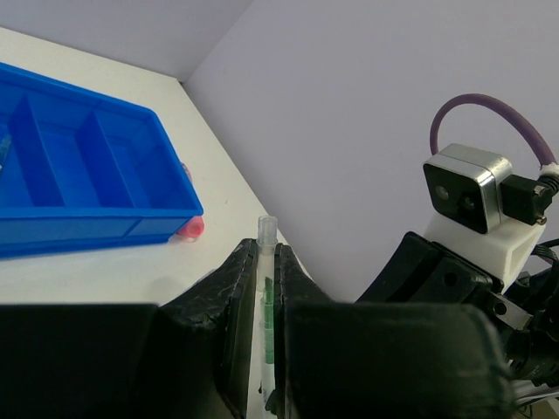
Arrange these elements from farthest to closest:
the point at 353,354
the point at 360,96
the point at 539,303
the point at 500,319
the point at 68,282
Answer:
the point at 360,96 > the point at 68,282 > the point at 539,303 > the point at 500,319 > the point at 353,354

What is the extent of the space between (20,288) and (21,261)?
30 mm

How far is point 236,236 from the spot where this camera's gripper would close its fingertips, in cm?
51.3

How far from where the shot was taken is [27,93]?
1.296 feet

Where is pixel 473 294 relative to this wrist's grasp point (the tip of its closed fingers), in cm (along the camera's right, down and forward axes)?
(10.3, 2.4, 2.0)

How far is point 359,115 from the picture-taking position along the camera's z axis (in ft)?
2.377

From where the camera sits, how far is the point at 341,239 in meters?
0.782

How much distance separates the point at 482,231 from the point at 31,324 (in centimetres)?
20.9

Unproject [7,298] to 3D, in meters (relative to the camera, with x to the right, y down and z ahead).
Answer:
(-0.254, 0.081, 0.316)

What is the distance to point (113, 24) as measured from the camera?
0.631m

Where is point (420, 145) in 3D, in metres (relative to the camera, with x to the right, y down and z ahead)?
(0.282, -0.135, 0.684)

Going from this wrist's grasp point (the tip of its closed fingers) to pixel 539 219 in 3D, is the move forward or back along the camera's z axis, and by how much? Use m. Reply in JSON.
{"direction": "forward", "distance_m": 0.026}

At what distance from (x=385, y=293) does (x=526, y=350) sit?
0.102 m

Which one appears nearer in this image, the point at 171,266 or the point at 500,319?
the point at 500,319

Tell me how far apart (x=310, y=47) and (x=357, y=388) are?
0.811 metres

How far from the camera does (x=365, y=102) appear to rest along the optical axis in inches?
28.17

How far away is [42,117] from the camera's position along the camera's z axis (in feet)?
1.417

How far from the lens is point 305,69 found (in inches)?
29.82

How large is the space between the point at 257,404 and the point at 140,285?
8.77 inches

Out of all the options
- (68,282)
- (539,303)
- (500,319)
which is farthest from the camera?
(68,282)

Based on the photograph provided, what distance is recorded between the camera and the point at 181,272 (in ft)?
1.633

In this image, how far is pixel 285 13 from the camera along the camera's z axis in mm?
757

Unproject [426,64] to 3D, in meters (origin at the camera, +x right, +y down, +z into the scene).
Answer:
(0.284, -0.287, 0.658)

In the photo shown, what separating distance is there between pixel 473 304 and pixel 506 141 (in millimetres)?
576

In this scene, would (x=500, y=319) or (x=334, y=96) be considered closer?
(x=500, y=319)

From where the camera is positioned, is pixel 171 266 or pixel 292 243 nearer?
pixel 171 266

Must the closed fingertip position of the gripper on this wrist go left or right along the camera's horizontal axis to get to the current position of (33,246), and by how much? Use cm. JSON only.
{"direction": "left", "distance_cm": 24.5}
